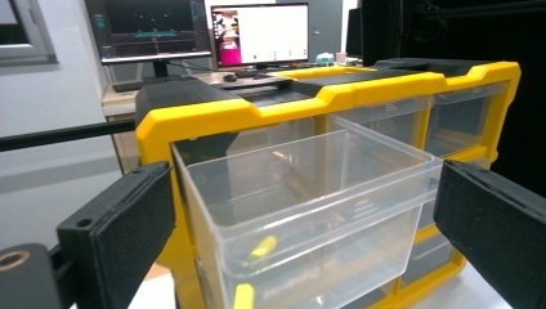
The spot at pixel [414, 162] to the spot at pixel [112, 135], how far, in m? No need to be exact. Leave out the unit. 1.41
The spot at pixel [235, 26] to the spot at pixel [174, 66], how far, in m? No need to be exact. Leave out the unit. 0.46
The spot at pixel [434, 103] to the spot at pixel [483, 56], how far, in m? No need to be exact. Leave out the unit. 1.21
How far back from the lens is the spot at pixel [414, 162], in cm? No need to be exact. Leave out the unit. 15
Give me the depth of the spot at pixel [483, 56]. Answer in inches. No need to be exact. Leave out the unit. 46
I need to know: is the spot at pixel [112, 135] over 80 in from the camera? no
